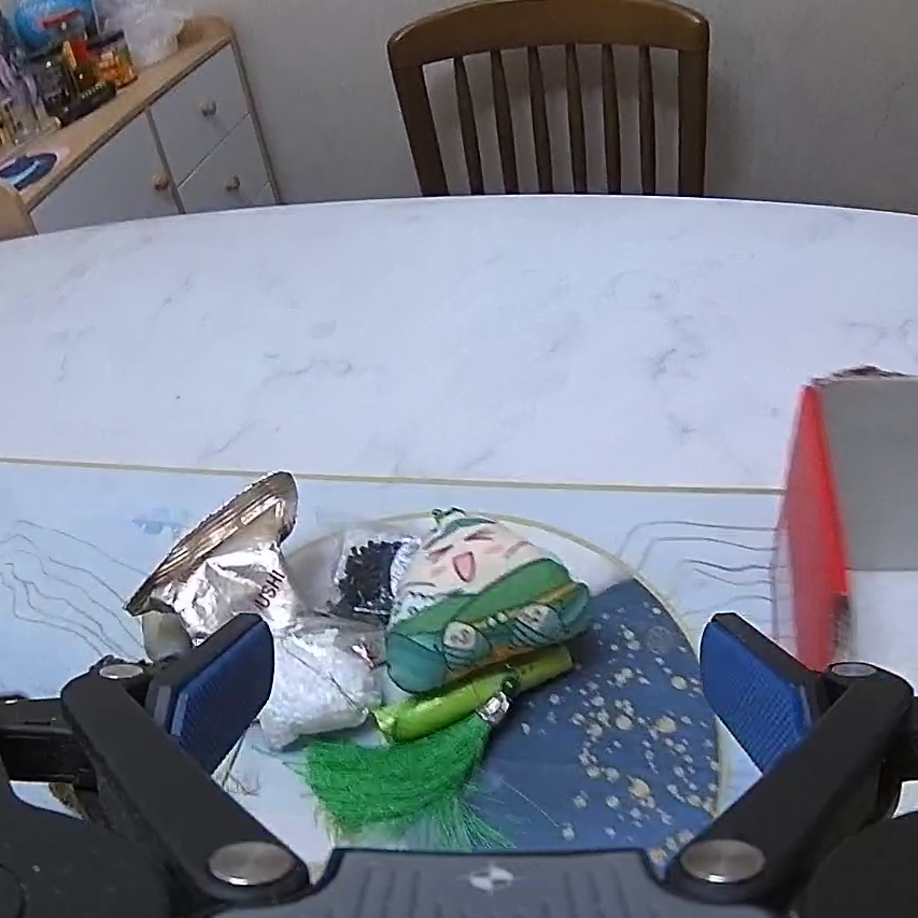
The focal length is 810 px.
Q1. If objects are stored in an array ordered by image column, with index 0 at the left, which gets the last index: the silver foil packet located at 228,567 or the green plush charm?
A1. The green plush charm

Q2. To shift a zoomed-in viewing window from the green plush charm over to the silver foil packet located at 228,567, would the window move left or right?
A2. Left

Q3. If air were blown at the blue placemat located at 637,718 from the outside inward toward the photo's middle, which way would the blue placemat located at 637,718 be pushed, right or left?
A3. Left

